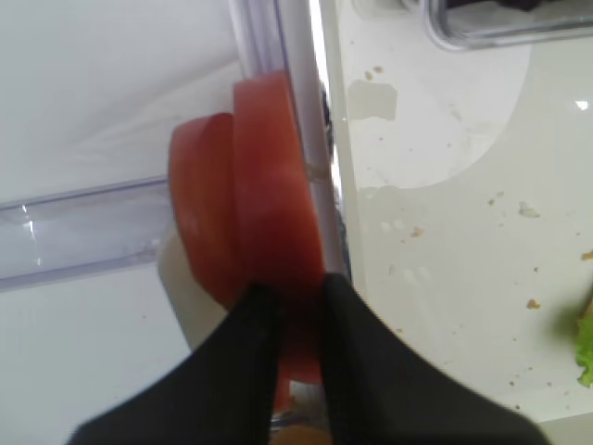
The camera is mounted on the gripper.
the spot at (272, 32) camera distance (m) ... 0.148
tomato slice pixel ... (278, 269)
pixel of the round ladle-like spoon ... Not visible.
